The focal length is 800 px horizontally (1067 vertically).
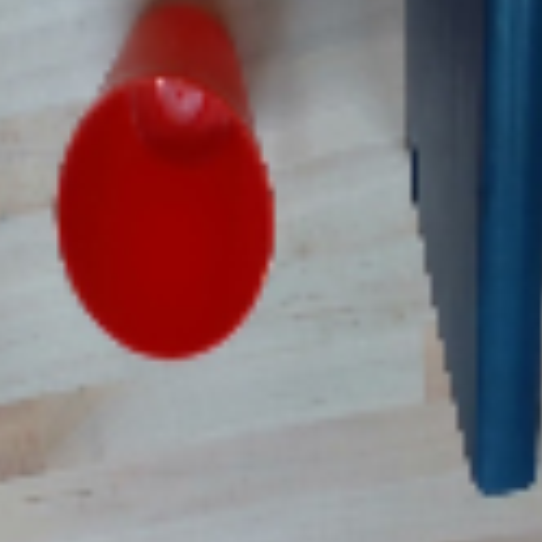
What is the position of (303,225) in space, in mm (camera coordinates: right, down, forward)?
(15, -15, 363)

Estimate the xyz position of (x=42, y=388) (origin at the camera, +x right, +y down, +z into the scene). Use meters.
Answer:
(-0.110, 0.042, 0.386)

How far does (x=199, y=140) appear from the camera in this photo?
0.339 metres

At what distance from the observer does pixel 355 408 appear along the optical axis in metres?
0.402

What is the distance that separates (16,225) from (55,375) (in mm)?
62

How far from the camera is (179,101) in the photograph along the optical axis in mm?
335

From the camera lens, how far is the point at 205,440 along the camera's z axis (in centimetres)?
40.7

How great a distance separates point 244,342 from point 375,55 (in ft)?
0.395

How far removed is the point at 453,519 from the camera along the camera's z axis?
429 millimetres

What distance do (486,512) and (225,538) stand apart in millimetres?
136

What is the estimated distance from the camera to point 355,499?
16.65 inches

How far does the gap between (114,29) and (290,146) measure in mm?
83

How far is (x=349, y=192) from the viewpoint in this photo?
356mm

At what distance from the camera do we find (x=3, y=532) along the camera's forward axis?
420mm

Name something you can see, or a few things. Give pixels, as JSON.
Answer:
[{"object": "book", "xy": [493, 140]}, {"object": "red cup", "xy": [166, 218]}]
